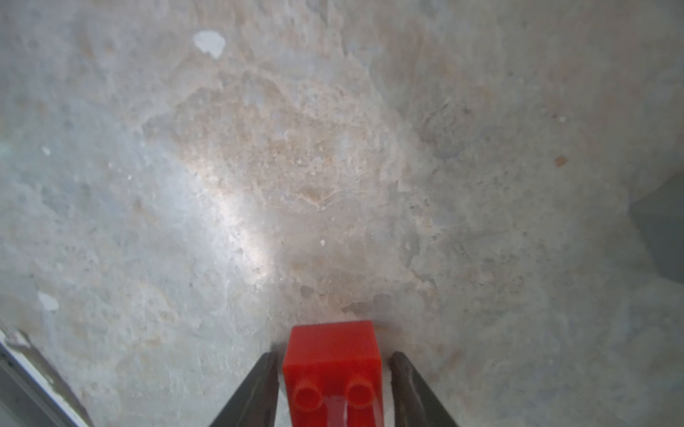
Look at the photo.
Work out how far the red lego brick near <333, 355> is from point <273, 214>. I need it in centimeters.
About 4.8 centimeters

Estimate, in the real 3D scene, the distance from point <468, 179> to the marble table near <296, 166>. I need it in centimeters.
About 6.0 centimeters

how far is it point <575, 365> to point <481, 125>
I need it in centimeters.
About 9.9 centimeters

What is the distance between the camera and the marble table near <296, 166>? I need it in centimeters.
About 8.3 centimeters

